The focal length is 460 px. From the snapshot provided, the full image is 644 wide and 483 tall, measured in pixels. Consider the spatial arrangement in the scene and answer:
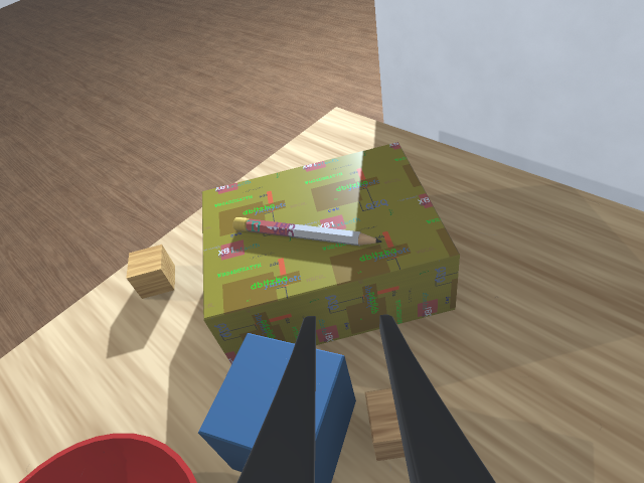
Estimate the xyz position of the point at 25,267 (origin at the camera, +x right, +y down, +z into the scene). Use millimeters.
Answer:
(-973, 84, 1518)

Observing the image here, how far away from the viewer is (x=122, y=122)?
208.0 centimetres

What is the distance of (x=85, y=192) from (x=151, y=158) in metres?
0.277

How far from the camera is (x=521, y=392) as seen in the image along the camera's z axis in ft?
0.912

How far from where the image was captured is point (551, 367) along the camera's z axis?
28.5 centimetres

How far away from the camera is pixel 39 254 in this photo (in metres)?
1.552

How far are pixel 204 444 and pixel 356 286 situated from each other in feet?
0.449

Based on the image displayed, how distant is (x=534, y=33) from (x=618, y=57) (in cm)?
7.4

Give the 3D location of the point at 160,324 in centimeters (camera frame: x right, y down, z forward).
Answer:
(-12.5, 6.4, 35.8)

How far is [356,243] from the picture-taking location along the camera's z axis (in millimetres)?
292

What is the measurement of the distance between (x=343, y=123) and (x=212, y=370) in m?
0.302

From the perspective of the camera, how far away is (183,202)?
1613mm

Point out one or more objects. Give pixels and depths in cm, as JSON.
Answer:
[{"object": "block", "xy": [383, 425], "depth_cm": 24.8}, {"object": "cube", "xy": [257, 393], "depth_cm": 24.1}, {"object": "pencil", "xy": [303, 231], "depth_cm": 30.3}, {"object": "box", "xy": [320, 271], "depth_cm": 28.9}]

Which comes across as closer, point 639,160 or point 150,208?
point 639,160

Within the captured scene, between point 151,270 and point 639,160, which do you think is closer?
point 151,270

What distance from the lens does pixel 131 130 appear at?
2017mm

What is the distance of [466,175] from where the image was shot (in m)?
0.416

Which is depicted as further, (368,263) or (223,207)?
(223,207)
